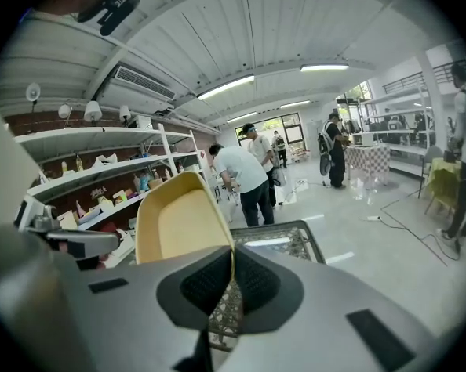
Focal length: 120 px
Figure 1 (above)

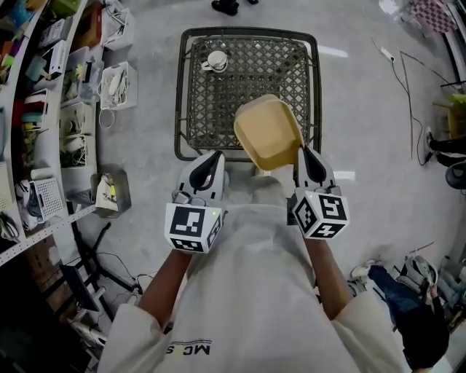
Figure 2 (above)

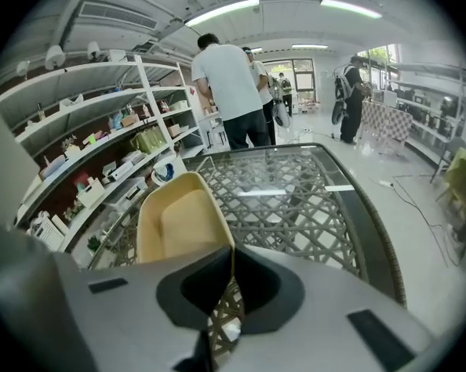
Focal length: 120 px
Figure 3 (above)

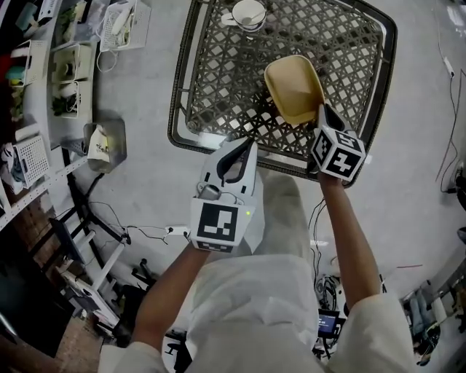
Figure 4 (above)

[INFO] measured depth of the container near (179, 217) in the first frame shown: 0.17 metres.
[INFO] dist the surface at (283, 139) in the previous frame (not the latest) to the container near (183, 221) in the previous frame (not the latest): 2.50 metres.
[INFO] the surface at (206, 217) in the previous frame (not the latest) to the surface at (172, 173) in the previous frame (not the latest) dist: 0.18 metres.
